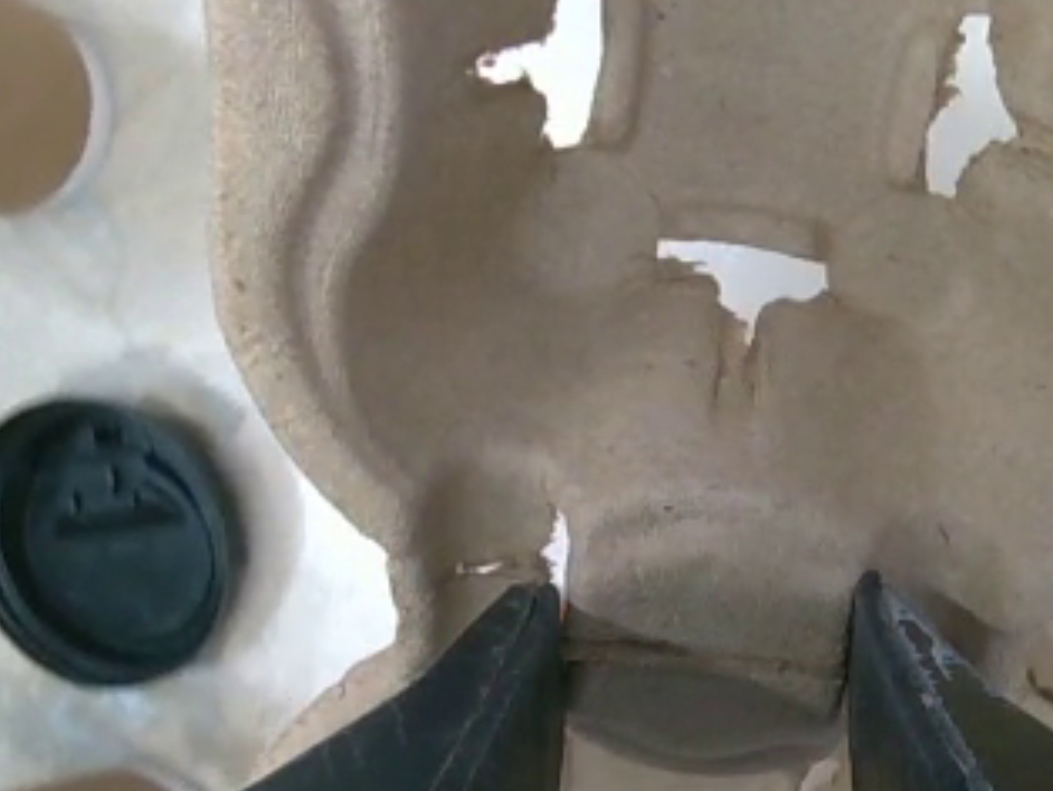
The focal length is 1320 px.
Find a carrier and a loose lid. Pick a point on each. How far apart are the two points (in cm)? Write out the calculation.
Carrier: at (796, 65), depth ≈ 14.8 cm
Loose lid: at (95, 541), depth ≈ 40.9 cm
Difference in the image plane ≈ 21.6 cm
Depth difference = 40.9 − 14.8 = 26.1 cm
Distance = √(difference in the image plane² + depth difference²) = √(21.6² + 26.1²) = 33.9 cm
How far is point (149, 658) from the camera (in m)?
0.404
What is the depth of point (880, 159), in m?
0.153
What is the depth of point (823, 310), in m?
0.155
